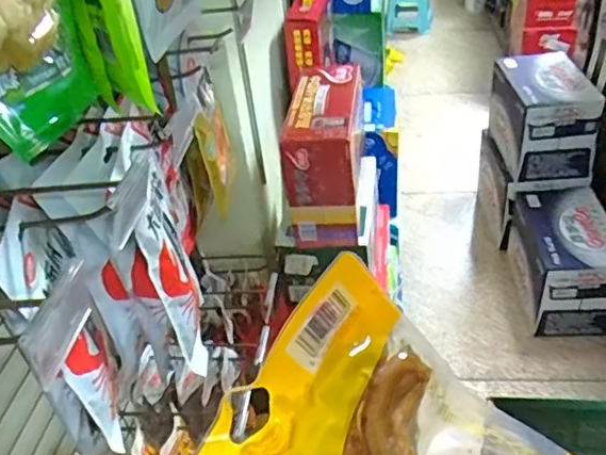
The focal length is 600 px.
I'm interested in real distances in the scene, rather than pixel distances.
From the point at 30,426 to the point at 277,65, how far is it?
0.84 m

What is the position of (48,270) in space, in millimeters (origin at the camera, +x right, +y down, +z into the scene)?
(-203, 34, 480)

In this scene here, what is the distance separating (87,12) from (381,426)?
0.38 m

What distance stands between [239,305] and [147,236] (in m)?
0.39

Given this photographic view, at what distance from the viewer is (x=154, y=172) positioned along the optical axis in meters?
0.59

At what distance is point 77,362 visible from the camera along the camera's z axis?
0.49m

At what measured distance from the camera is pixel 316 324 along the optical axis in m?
0.28

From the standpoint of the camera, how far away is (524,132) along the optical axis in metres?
1.81

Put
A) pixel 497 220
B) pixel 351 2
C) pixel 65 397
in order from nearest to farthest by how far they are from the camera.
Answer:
pixel 65 397
pixel 351 2
pixel 497 220

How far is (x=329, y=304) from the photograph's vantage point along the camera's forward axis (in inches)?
11.08

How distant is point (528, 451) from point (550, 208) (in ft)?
5.37

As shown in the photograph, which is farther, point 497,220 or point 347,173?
point 497,220

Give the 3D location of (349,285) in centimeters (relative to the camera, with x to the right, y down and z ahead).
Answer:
(2.3, 2.8, 28.5)

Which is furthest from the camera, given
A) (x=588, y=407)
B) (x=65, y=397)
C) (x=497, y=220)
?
(x=497, y=220)

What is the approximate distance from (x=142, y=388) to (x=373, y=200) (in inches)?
23.06

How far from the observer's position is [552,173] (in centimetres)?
189.4

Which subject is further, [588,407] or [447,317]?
[447,317]

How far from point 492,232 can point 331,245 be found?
1347mm

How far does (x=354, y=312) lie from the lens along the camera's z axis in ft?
0.96

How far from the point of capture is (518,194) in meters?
1.90

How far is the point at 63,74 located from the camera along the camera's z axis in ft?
1.29

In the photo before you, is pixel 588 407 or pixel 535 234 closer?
pixel 588 407

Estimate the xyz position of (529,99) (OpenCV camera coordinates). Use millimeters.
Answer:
(675, -380, 1756)
